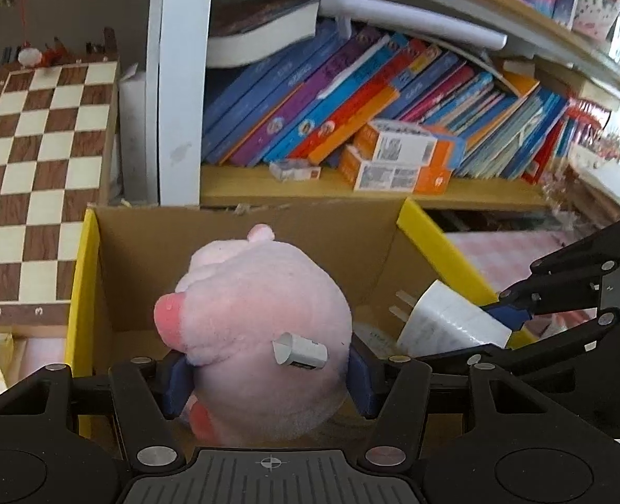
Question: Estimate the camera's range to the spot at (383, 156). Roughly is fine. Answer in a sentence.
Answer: Along the camera's viewing axis, the spot at (383, 156) is 0.45 m out.

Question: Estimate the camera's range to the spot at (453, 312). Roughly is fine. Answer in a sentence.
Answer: Along the camera's viewing axis, the spot at (453, 312) is 0.19 m out.

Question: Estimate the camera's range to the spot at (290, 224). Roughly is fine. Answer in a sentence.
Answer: Along the camera's viewing axis, the spot at (290, 224) is 0.28 m out.

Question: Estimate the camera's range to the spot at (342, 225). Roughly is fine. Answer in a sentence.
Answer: Along the camera's viewing axis, the spot at (342, 225) is 0.30 m out.

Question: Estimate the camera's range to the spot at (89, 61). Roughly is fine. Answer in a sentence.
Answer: Along the camera's viewing axis, the spot at (89, 61) is 0.33 m out.

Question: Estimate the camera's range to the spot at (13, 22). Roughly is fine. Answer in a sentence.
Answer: Along the camera's viewing axis, the spot at (13, 22) is 0.39 m out.

